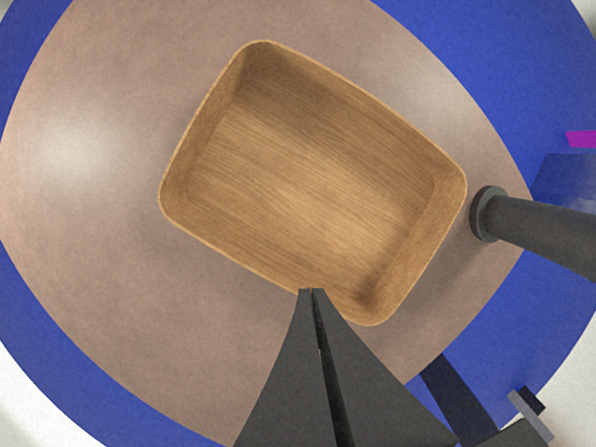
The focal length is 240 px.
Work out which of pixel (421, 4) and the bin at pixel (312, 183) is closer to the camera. The bin at pixel (312, 183)
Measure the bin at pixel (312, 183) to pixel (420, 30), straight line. About 126.6 cm
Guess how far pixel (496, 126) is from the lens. About 96.3 cm
